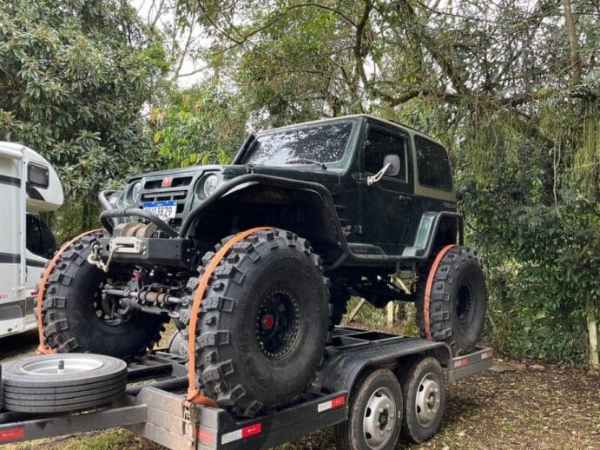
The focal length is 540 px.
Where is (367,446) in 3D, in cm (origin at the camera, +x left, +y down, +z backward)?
(-50, 165, -399)

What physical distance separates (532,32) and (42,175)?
6.88 metres

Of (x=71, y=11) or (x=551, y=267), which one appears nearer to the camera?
(x=551, y=267)

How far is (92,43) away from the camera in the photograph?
33.0 ft

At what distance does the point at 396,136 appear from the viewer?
5143mm

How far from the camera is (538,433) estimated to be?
194 inches

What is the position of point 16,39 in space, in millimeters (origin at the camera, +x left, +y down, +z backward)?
(4761, -3116, -9044)

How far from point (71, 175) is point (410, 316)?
6.16 meters

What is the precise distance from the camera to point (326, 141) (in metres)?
4.80

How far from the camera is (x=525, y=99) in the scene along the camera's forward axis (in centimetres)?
650

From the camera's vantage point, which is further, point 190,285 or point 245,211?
point 245,211

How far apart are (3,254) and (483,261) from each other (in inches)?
263

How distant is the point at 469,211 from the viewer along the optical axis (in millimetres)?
7439

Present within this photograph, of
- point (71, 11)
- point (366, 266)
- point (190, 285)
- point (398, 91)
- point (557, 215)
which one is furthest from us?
point (71, 11)

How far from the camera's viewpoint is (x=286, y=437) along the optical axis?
328 centimetres

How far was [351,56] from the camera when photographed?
9.70 meters

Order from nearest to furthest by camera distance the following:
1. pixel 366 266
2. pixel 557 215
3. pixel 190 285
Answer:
pixel 190 285 < pixel 366 266 < pixel 557 215

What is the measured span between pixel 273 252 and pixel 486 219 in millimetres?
4868

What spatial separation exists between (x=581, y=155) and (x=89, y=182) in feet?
24.8

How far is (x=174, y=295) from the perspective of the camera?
3.86m

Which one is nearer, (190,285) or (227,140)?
(190,285)

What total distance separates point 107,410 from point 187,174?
1577mm

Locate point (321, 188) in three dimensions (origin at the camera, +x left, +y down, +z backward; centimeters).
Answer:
(-15, -24, -368)
